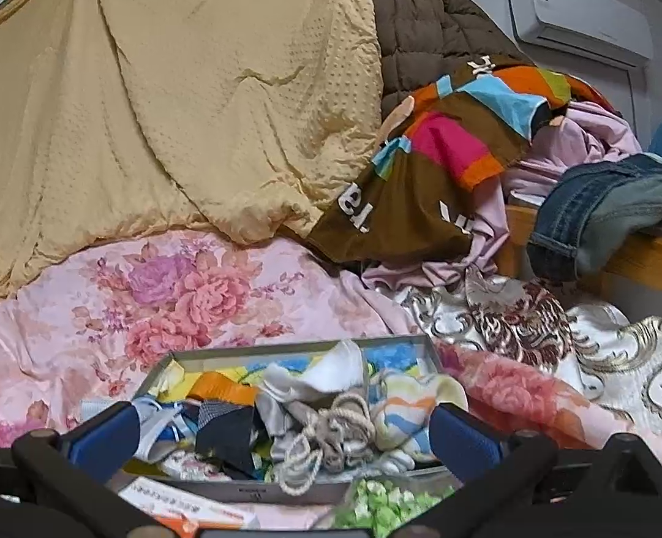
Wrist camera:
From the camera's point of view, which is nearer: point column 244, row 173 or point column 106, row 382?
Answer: Point column 106, row 382.
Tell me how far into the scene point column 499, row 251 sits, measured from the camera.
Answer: Around 69.2 cm.
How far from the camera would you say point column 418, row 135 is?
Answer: Around 74.2 cm.
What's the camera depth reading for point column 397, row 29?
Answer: Around 89.6 cm.
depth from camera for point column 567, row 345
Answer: Around 40.8 cm.
